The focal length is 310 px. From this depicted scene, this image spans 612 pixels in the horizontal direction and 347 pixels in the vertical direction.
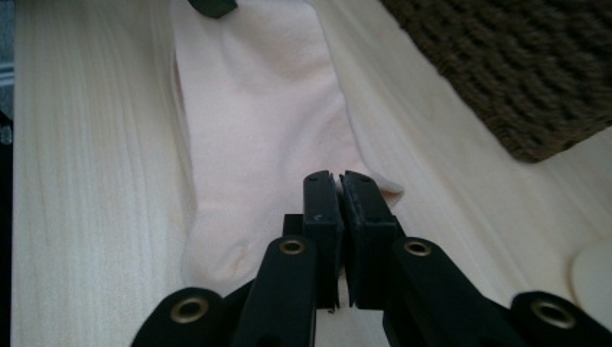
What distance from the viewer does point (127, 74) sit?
19.8cm

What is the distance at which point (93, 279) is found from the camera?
0.463ft

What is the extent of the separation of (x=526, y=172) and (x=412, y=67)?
4.01 inches

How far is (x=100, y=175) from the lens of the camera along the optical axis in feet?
0.540

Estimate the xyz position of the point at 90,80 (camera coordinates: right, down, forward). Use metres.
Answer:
(-0.134, -0.058, 0.193)

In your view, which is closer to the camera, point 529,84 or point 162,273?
point 162,273

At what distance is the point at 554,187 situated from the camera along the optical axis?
0.619 ft

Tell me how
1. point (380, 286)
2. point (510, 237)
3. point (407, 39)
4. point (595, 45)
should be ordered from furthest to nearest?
point (407, 39)
point (510, 237)
point (595, 45)
point (380, 286)

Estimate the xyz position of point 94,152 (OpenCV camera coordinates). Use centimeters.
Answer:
(-11.6, -1.1, 17.1)

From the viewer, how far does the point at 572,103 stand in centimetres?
15.5

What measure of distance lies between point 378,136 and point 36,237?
186mm

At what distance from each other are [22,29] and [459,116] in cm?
29.5

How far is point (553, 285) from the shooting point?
0.525 ft

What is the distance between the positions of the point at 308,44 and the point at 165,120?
0.094 m

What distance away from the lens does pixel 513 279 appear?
15.9 cm

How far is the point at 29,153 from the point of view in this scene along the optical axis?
166 mm

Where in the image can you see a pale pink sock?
[253, 122]

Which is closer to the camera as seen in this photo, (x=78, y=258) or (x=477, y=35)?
(x=78, y=258)
